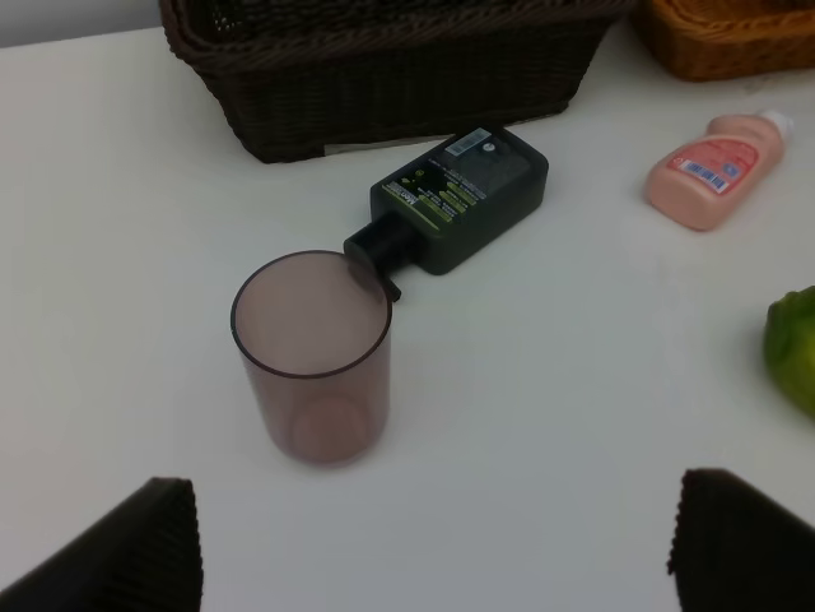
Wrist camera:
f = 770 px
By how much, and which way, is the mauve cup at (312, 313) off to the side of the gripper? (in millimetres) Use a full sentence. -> The horizontal offset in the image from the tool tip to the mauve cup at (312, 313) is 52 mm left.
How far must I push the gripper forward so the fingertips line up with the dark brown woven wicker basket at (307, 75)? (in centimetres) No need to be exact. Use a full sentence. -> Counting only the direction the gripper points, the dark brown woven wicker basket at (307, 75) is ahead of the jaw tips by 38 cm.
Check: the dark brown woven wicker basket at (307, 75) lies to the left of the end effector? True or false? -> true
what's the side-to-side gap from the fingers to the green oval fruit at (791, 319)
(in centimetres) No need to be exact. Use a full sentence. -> Taken left-right from the claw, the green oval fruit at (791, 319) is located 19 cm right.
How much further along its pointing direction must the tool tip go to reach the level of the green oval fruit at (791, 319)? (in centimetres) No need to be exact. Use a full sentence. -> The gripper's remaining advance to be level with the green oval fruit at (791, 319) is 26 cm.
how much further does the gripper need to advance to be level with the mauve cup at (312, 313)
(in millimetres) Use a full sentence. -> Only counting the approach direction, the mauve cup at (312, 313) is forward of the fingertip plane by 243 mm.
